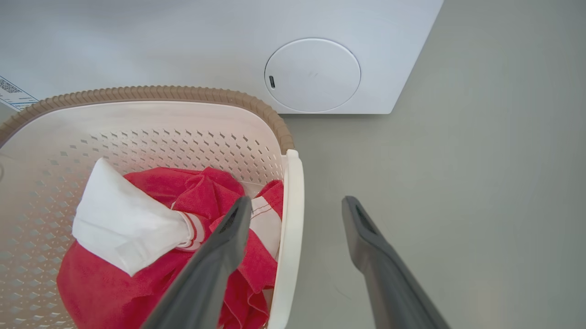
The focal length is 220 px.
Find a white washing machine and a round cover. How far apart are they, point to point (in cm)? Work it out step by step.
White washing machine: pixel (183, 45), depth ≈ 18.9 cm
Round cover: pixel (313, 75), depth ≈ 21.7 cm
Difference across the image ≈ 11.5 cm
Depth difference = 21.7 - 18.9 = 2.8 cm
Total distance = sqrt(difference across the image^2 + depth difference^2) = sqrt(11.5^2 + 2.8^2) = 11.8 cm
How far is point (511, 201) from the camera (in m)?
0.29
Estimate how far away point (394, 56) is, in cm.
19.4
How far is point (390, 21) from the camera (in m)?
0.17
